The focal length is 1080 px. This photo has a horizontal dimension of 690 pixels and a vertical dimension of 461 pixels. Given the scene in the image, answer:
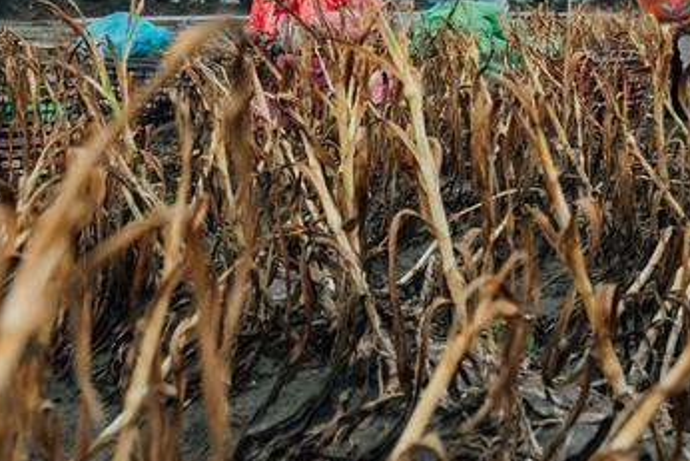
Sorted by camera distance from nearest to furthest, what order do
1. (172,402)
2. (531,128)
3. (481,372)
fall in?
(172,402)
(531,128)
(481,372)

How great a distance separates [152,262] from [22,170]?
268 millimetres

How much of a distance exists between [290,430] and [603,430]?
1.41ft

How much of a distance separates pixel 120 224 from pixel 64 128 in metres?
0.31

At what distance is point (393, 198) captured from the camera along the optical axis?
84.6 inches

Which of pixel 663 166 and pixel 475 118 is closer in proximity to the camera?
pixel 475 118

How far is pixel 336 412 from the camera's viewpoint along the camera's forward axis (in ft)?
4.67

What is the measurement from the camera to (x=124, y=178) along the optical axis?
5.43 feet

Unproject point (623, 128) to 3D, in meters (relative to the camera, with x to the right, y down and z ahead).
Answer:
(0.51, -0.19, 1.97)

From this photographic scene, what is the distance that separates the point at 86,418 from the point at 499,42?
10.9ft

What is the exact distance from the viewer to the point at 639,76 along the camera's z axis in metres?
3.52

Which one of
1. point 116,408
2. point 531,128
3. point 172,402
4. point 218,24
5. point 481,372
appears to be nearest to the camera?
point 218,24

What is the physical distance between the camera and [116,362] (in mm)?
1652

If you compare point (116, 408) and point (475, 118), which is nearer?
point (475, 118)

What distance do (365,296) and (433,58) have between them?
163cm

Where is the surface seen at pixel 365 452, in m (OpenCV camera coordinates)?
(0.02, 0.26, 1.31)

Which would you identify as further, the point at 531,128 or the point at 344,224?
the point at 344,224

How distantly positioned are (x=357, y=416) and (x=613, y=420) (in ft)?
0.99

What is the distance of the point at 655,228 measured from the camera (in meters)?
1.91

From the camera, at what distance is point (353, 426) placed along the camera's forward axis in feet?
4.30

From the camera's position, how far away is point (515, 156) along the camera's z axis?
2.16 m

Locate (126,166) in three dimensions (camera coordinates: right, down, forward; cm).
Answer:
(-34, -10, 168)

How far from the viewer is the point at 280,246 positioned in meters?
1.69
